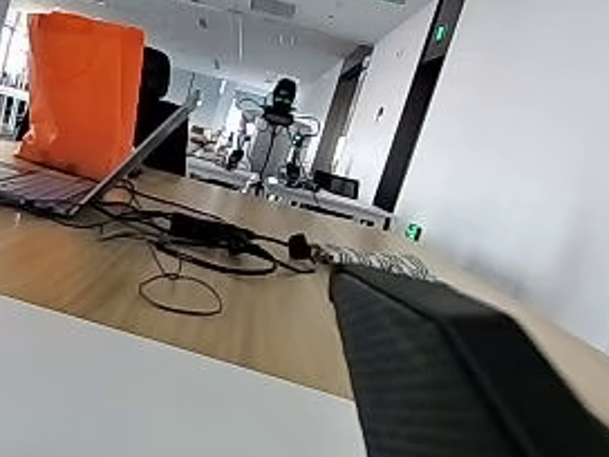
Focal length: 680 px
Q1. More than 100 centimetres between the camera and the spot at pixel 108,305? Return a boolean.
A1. False

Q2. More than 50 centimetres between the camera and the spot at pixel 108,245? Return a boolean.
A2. True

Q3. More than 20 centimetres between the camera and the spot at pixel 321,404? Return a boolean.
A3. True

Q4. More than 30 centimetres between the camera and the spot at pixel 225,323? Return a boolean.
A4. True

